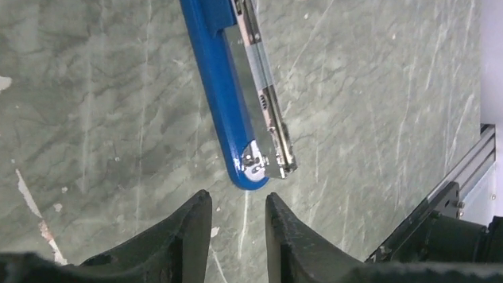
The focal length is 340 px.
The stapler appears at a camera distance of eight inches.
